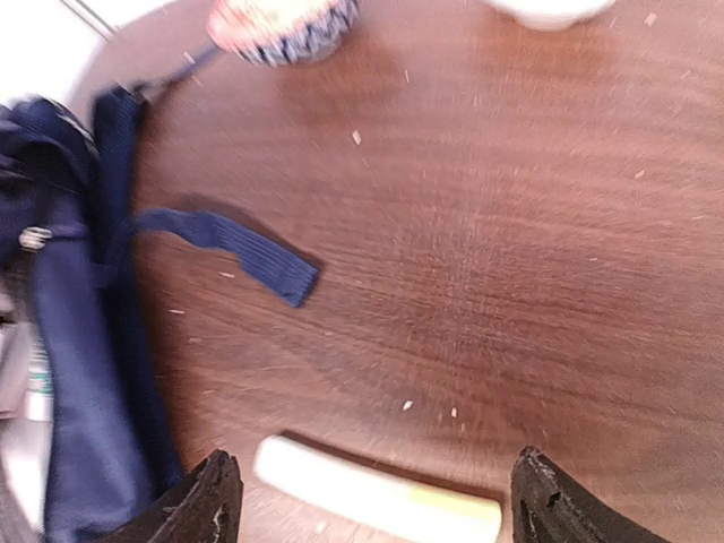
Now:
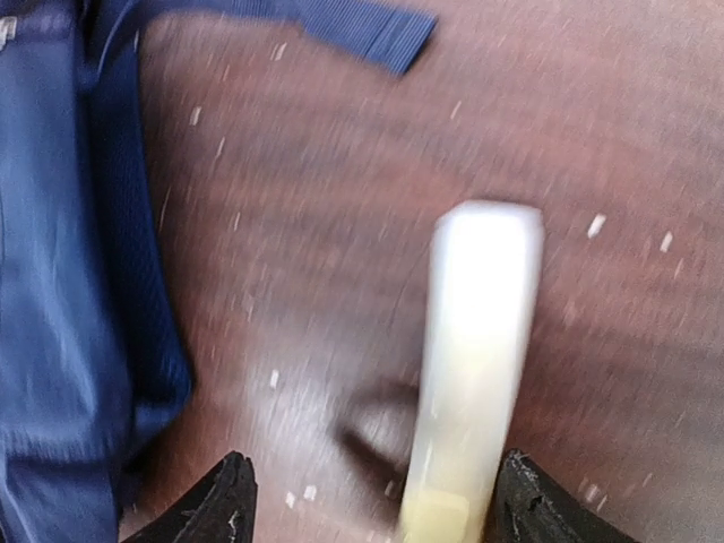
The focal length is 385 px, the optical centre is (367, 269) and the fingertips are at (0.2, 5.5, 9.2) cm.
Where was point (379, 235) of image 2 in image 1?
[290, 409]
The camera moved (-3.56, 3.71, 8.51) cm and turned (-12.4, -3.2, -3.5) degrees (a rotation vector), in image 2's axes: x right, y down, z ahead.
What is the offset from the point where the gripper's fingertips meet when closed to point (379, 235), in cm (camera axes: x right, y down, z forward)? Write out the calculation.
Same point in image 1: (290, 409)
Lens distortion: too large to triangulate
Depth: about 11.1 cm
Right of the camera = (x - centre x) * depth / focal length = (379 - 367) * 11.1 / 385 = 0.3 cm
Down from the camera = (y - centre y) * depth / focal length = (235 - 269) * 11.1 / 385 = -1.0 cm
Offset = (right, down, depth) - fingertips = (0.3, -1.0, 11.1) - (0.2, 5.5, 9.2) = (0.1, -6.5, 1.9) cm
Between the fingers? no
